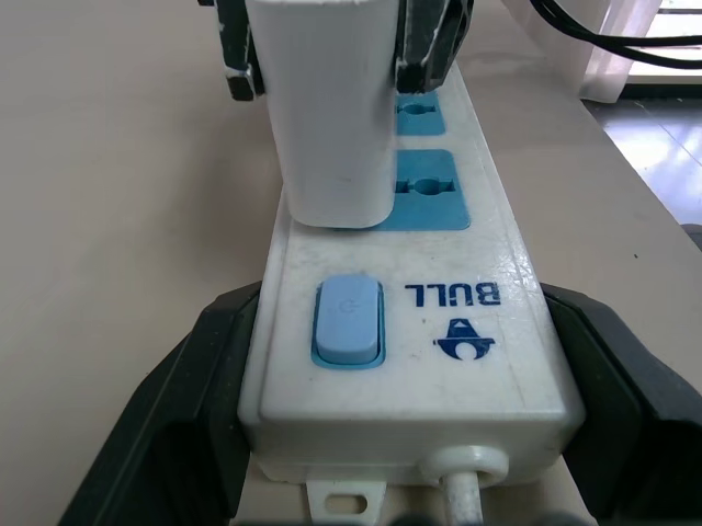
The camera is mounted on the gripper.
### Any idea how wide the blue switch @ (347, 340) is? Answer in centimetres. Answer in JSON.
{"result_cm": 1.2}

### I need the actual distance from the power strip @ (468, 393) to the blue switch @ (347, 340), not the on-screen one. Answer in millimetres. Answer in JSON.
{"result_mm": 22}

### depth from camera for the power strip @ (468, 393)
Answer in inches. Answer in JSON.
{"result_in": 2.8}

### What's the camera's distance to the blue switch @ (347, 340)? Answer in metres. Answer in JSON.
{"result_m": 0.076}

